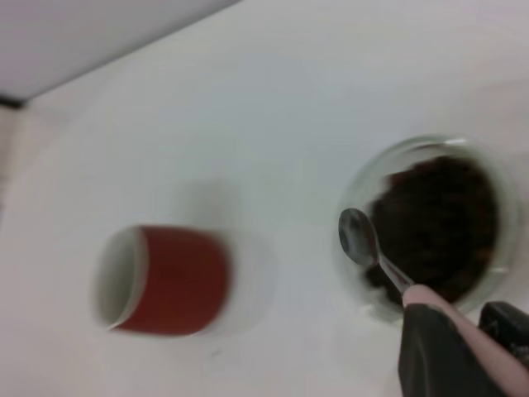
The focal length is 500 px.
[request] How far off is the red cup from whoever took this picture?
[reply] The red cup sits about 38.0 cm away.
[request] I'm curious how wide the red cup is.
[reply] Somewhere near 10.7 cm.
